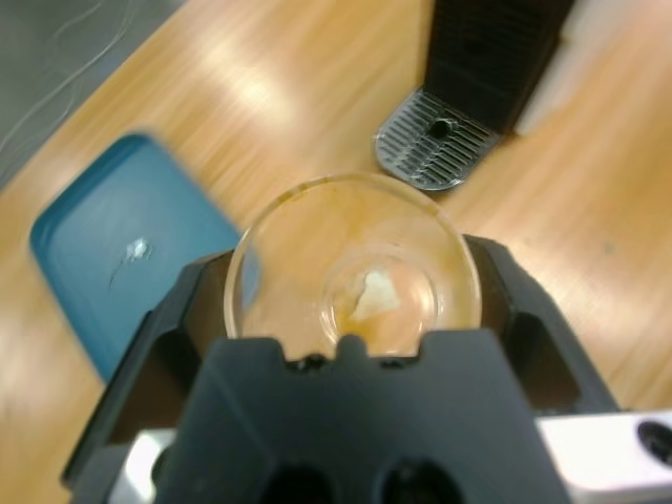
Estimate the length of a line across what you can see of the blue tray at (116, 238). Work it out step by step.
Physical size ≈ 17.2 cm
Edges: (62, 309), (191, 181)
Size in the image = √((191 - 62)² + (309 - 181)²) = 182 px
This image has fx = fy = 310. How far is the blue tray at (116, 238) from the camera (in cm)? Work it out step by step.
Depth = focal length × physical size / size in the image = 310 × 17.2 / 182 = 29.3 cm
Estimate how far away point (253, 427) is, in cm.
4.5
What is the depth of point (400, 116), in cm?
26.1
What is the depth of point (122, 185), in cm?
32.1
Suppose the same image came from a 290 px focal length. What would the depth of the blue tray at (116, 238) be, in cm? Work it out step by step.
Depth = focal length × physical size / size in the image = 290 × 17.2 / 182 = 27.4 cm
